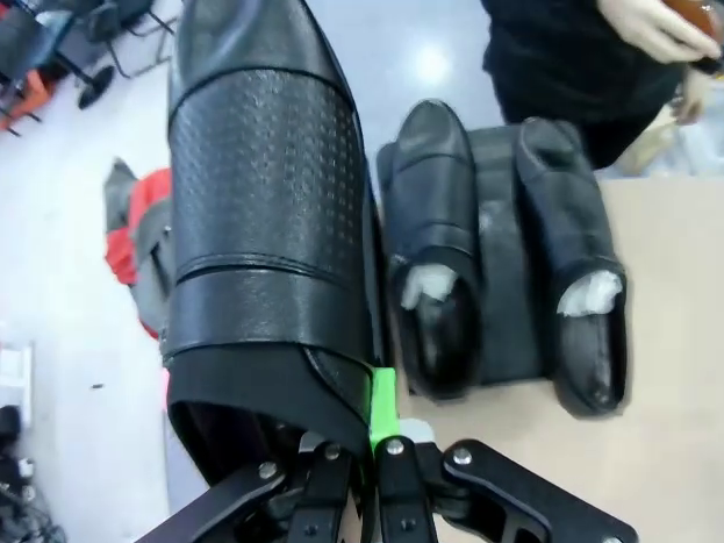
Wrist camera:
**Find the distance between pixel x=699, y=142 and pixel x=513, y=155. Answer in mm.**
1438

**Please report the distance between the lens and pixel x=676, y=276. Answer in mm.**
417

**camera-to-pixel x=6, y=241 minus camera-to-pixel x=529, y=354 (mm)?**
1760

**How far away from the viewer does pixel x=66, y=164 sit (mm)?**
2117

